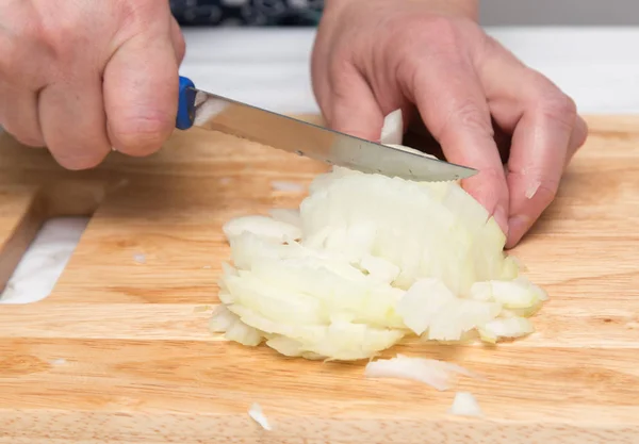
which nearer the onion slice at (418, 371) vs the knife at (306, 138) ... The onion slice.
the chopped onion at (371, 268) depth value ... 16.2 in.
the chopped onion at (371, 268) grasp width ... 4.1 in.
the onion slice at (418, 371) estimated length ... 1.4 in.
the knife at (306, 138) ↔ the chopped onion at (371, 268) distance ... 2.7 in.
